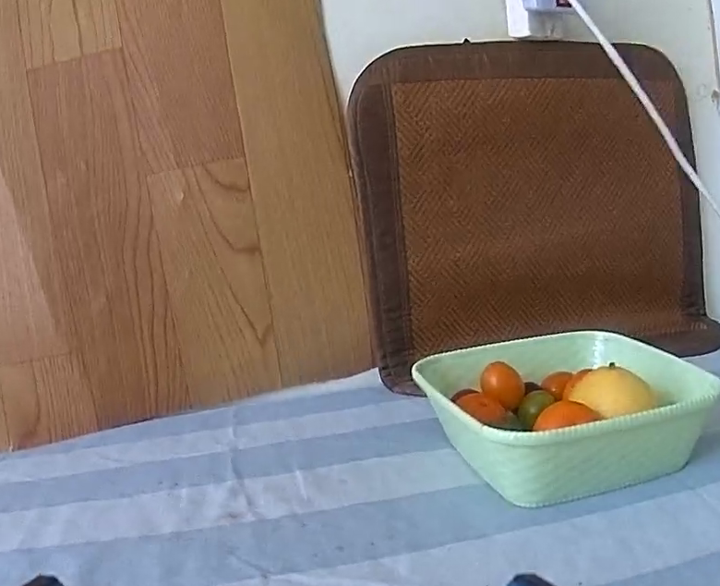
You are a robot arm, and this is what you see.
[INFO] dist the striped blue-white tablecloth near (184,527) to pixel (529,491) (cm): 21
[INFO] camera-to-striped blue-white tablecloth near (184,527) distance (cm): 39
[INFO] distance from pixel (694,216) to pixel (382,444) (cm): 46
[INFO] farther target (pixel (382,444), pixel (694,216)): pixel (694,216)
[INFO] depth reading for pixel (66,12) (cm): 54
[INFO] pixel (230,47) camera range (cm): 58
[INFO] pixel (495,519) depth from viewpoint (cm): 36
